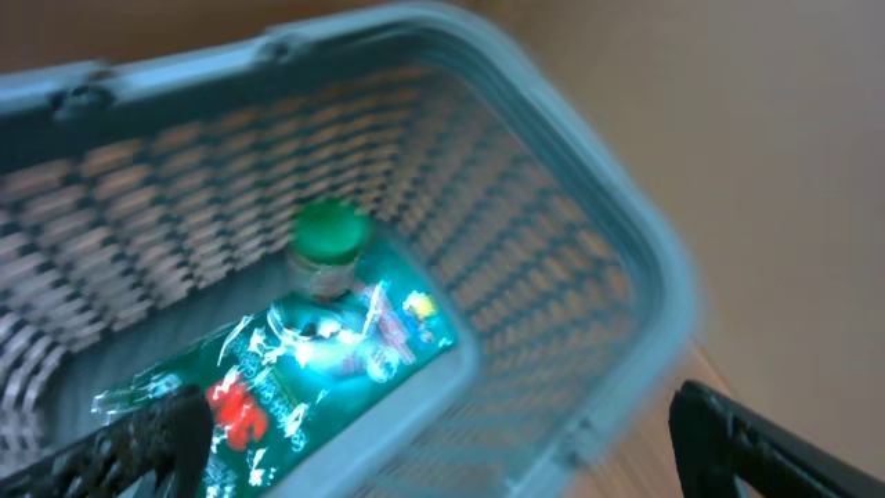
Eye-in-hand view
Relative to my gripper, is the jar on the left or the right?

left

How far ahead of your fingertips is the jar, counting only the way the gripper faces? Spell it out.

twenty-eight centimetres

